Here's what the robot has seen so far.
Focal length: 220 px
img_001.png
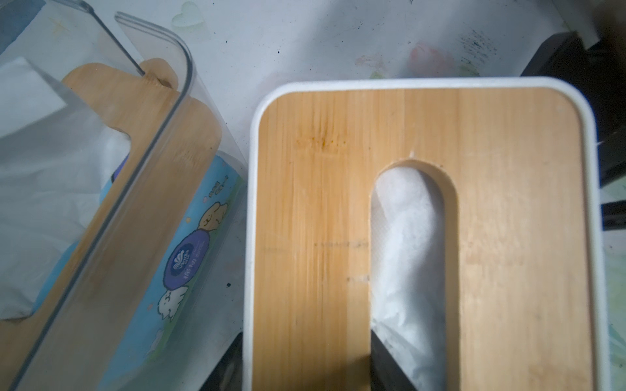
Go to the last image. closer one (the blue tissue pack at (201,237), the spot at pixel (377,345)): the spot at pixel (377,345)
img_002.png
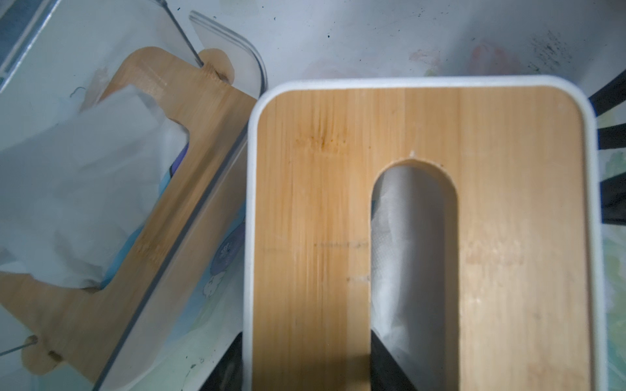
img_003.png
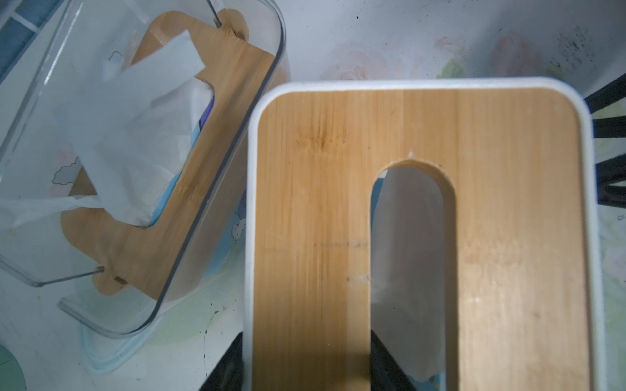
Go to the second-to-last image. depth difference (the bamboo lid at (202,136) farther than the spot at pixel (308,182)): 47 mm
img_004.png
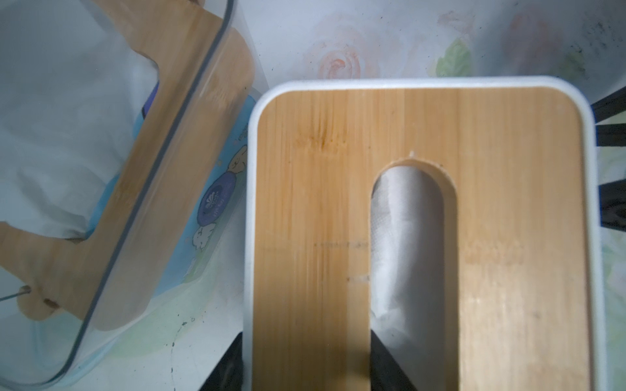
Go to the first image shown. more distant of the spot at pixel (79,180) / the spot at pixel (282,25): the spot at pixel (282,25)
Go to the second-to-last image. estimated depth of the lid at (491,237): 78 mm
